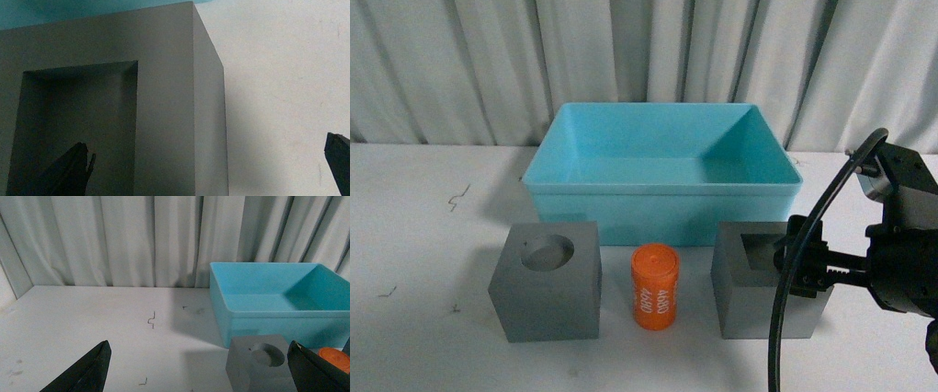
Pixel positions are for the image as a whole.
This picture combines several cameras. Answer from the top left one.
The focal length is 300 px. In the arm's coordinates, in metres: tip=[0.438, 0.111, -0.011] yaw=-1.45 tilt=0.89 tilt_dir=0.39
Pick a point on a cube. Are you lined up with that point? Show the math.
Cube: at (156, 84)
Going straight down, the gripper lands at: (194, 145)
Offset right in the picture ≈ -0.010 m
Offset up in the picture ≈ 0.019 m
Picture right, in the arm's axes = (cos(yaw), sin(yaw)) = (cos(-1.45), sin(-1.45)) = (0.121, -0.993)
Picture up, in the arm's axes = (-sin(yaw), cos(yaw)) = (0.993, 0.121)
Move = offset right × picture right + offset up × picture up = -0.010 × (0.121, -0.993) + 0.019 × (0.993, 0.121) = (0.018, 0.012) m
Goal = tip + move = (0.438, 0.111) + (0.018, 0.012) = (0.456, 0.123) m
Distance to move = √(0.018² + 0.012²) = 0.022 m
Lined up (within 0.02 m)? 0.022 ≥ 0.02, so no
